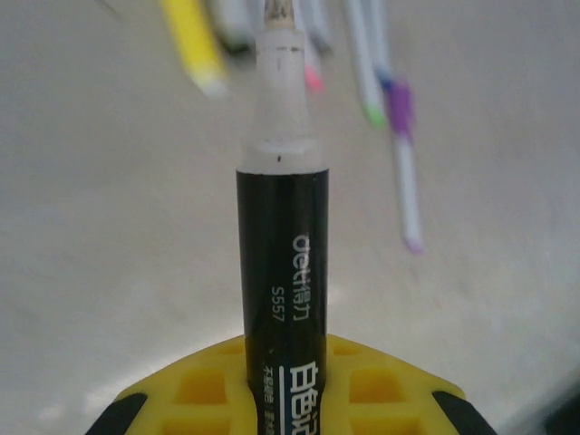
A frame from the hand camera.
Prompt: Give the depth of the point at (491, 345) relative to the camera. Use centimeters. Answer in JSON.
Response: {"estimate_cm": 28.9}

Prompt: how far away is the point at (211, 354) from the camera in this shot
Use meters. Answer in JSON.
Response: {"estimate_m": 0.077}

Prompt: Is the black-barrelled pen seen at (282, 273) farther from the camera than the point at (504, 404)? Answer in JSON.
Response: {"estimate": false}

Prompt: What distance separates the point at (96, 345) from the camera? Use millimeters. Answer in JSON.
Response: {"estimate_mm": 167}

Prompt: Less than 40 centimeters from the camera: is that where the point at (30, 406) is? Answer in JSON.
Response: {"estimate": true}

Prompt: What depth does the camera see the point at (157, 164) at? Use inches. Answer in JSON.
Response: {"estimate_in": 6.7}

